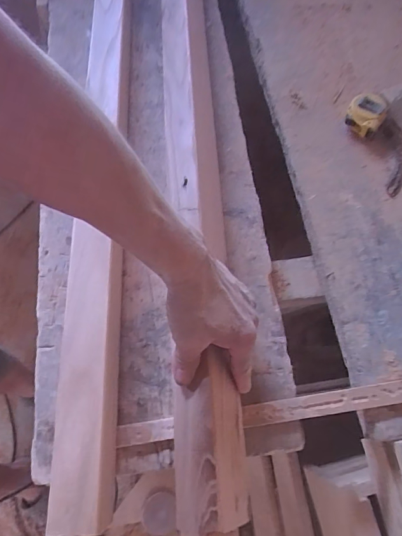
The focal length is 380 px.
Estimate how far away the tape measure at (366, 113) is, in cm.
56.5
